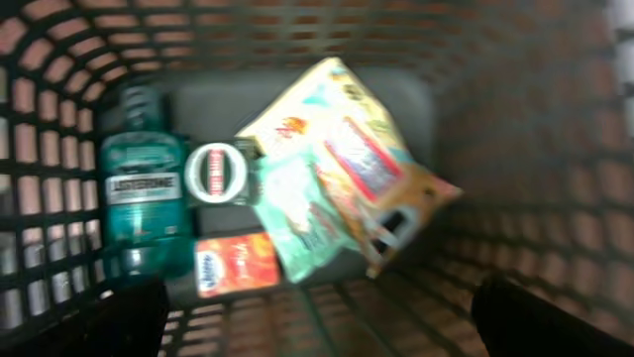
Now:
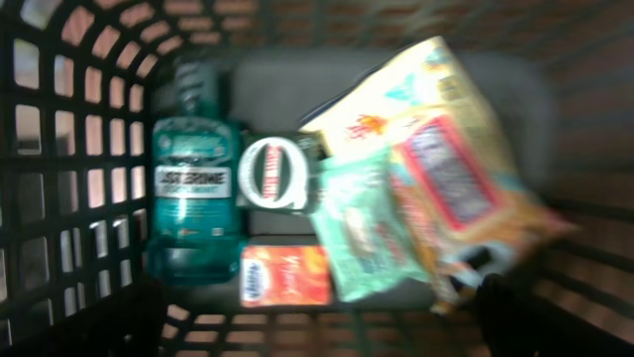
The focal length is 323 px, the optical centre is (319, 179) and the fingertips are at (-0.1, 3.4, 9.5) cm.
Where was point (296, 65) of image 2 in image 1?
[228, 85]
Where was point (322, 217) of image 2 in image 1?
[263, 207]
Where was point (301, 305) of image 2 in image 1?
[254, 289]
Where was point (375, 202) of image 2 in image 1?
[306, 188]
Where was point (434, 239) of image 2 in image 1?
[356, 211]
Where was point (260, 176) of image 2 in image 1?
[205, 176]
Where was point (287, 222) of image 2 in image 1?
[234, 218]
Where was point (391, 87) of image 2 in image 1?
[307, 96]
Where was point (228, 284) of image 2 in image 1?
[184, 278]
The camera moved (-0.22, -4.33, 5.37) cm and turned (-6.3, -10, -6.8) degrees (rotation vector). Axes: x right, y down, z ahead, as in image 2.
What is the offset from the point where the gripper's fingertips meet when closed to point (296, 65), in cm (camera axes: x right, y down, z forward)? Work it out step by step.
In image 1: (228, 85)
Lens distortion: small
Corrected for the turn = (228, 85) rotated by (6.3, 10, 6.8) degrees = (298, 42)
Disparity in y = 42 - 65 = -23 px
Pixels from centre = 42 - 179 = -137 px
Depth = (focal length * move down - pixels from centre * move ahead) / disparity = (323 * (-4.33) - (-137) * 5.37) / (-23) = (-1398.59 - (-735.69)) / (-23) = -662.9 / (-23) = 28.8 cm
Right of the camera = (x - centre x) * depth / focal length = (296 - 319) * 28.8 / 323 = -2.1 cm
Down from the camera = (y - centre y) * depth / focal length = (65 - 179) * 28.8 / 323 = -10.2 cm
From the fingertips = (right, down, depth) - fingertips = (-2.1, -10.2, 28.8) - (-0.1, 3.4, 9.5) = (-2.0, -13.6, 19.3) cm
Between the fingers? no
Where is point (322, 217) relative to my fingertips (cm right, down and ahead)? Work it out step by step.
In image 1: (263, 207)
Lens distortion: small
Corrected for the turn = (263, 207) rotated by (6.3, 10, 6.8) degrees = (319, 168)
Disparity in y = 168 - 217 = -49 px
Pixels from centre = 168 - 179 = -11 px
Depth = (focal length * move down - pixels from centre * move ahead) / disparity = (323 * (-4.33) - (-11) * 5.37) / (-49) = (-1398.59 - (-59.07)) / (-49) = -1339.52 / (-49) = 27.3 cm
Right of the camera = (x - centre x) * depth / focal length = (322 - 319) * 27.3 / 323 = 0.3 cm
Down from the camera = (y - centre y) * depth / focal length = (217 - 179) * 27.3 / 323 = 3.2 cm
From the fingertips = (right, down, depth) - fingertips = (0.3, 3.2, 27.3) - (-0.1, 3.4, 9.5) = (0.4, -0.2, 17.8) cm
Between the fingers? no
